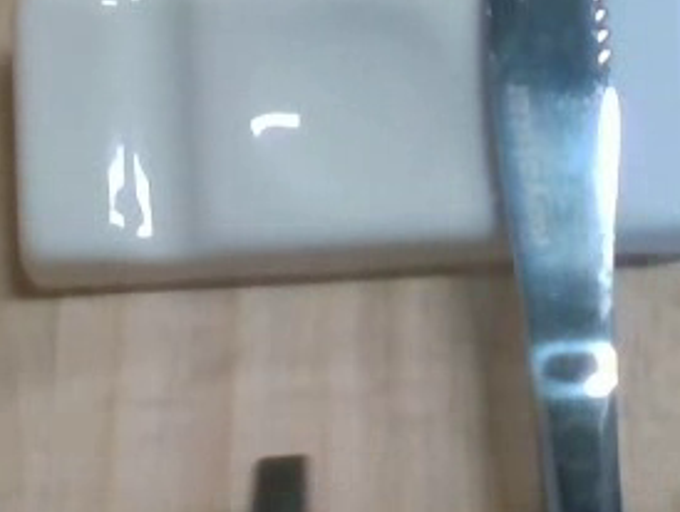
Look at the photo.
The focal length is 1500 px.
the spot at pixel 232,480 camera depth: 22.2 centimeters.
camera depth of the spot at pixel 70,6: 22.2 centimeters.
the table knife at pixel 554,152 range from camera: 21.6 centimeters.
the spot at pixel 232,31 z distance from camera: 22.0 centimeters.
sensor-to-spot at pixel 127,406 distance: 22.5 centimeters.
